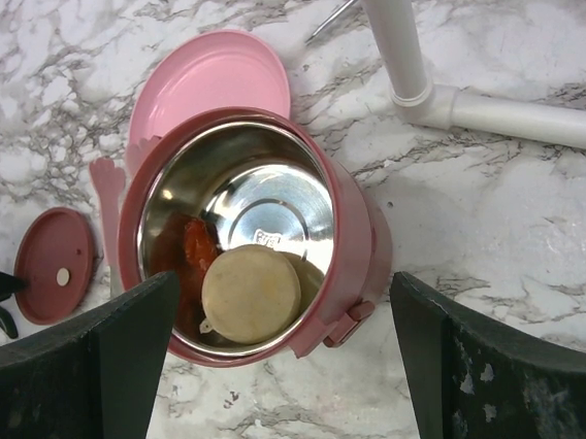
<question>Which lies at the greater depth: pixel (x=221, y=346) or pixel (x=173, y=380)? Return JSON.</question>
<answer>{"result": "pixel (x=173, y=380)"}</answer>
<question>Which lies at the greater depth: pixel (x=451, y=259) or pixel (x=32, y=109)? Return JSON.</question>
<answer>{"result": "pixel (x=32, y=109)"}</answer>
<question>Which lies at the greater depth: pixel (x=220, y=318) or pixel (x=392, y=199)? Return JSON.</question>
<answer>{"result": "pixel (x=392, y=199)"}</answer>
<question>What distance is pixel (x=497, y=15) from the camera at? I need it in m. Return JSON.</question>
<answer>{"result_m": 0.340}</answer>
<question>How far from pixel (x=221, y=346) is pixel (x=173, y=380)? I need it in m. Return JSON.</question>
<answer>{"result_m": 0.224}</answer>
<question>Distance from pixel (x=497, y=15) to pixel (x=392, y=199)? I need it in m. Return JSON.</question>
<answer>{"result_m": 0.178}</answer>
